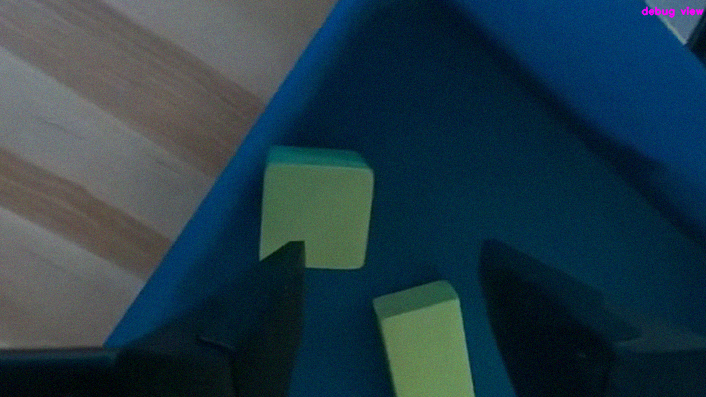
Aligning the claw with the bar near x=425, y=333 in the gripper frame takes 14 mm right and 45 mm down.
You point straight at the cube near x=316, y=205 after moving 21 mm left and 9 mm up.
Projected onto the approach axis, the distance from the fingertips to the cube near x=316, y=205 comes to 11 mm.
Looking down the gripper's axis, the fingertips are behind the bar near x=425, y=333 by 26 mm.
